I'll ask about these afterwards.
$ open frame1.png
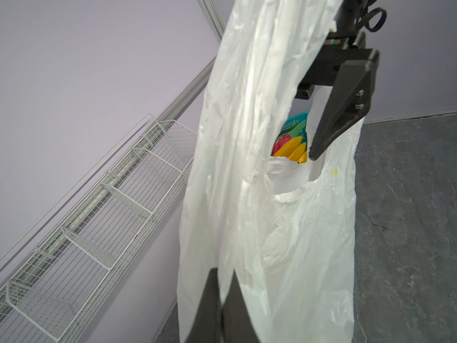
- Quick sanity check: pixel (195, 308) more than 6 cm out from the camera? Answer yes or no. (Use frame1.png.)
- yes
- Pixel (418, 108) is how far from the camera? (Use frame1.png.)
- Somewhere near 62.0 cm.
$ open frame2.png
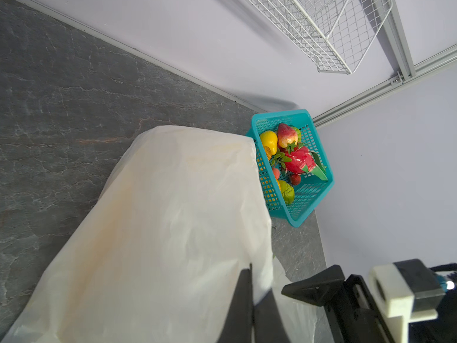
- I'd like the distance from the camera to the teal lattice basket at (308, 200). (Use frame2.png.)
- Roughly 54.9 cm from the viewpoint.
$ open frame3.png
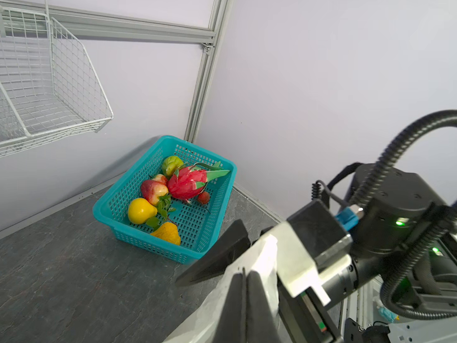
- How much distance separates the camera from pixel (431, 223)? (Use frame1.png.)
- Its depth is about 41.4 cm.
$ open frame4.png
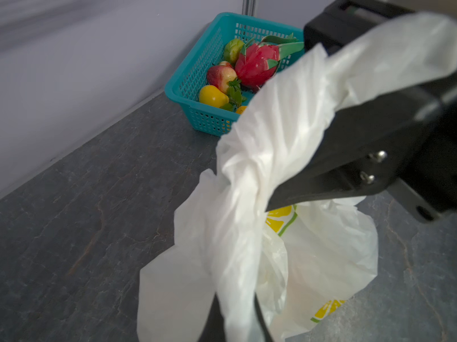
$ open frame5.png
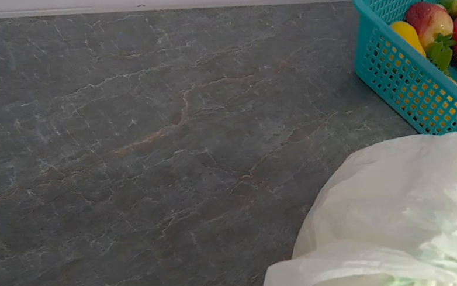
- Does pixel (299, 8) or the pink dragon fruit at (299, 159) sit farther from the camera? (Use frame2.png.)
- Farther: the pink dragon fruit at (299, 159)
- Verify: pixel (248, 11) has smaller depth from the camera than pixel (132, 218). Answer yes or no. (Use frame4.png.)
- no
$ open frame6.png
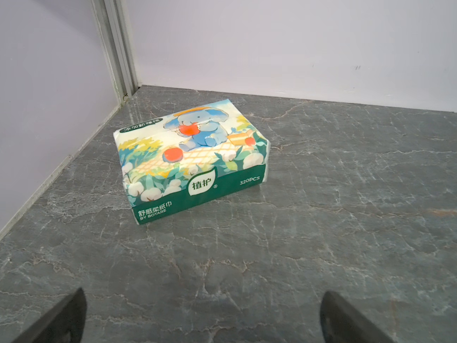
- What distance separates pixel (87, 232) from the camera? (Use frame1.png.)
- 44.6 cm, roughly.
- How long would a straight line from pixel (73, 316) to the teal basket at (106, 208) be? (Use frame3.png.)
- roughly 18.5 cm
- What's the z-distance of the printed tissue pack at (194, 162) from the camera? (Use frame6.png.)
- Depth: 21.3 cm.
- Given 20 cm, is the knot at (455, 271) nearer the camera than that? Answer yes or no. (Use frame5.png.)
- yes
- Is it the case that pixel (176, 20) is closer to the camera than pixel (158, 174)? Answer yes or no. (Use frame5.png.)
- no
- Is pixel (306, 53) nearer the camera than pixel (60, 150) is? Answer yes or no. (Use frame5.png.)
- no
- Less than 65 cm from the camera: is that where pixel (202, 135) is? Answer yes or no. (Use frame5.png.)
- yes
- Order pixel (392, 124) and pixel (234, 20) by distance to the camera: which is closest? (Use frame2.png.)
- That's pixel (234, 20).
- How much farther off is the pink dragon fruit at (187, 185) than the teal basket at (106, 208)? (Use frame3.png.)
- About 13.3 cm.
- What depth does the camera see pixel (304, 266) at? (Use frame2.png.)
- 60.0 cm.
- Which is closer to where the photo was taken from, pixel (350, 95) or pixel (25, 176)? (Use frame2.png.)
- Pixel (25, 176) is closer.
